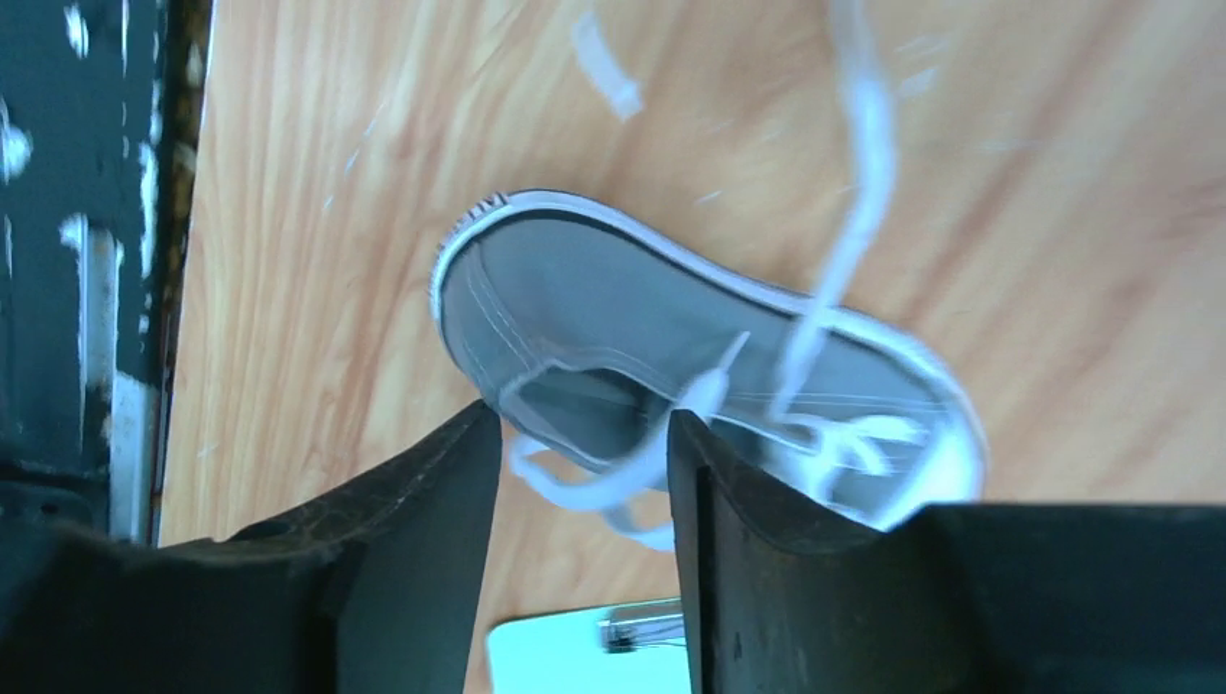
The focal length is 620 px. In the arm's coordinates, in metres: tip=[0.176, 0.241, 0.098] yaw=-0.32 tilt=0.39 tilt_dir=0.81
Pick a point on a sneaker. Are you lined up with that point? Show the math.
Sneaker: at (606, 333)
Spot straight below the gripper: (557, 306)
Offset right in the picture ≈ 0.015 m
Offset up in the picture ≈ -0.011 m
Picture right, in the arm's axes = (cos(yaw), sin(yaw)) = (cos(-0.32), sin(-0.32)) = (0.949, -0.315)
Picture up, in the arm's axes = (-sin(yaw), cos(yaw)) = (0.315, 0.949)
Move = offset right · picture right + offset up · picture up = 0.015 · (0.949, -0.315) + (-0.011) · (0.315, 0.949) = (0.011, -0.015) m
New position = tip + move = (0.176, 0.241) + (0.011, -0.015) = (0.187, 0.226) m
Distance to move = √(0.011² + (-0.015)²) = 0.019 m
Lined up (within 0.02 m)? 0.019 < 0.02, so yes
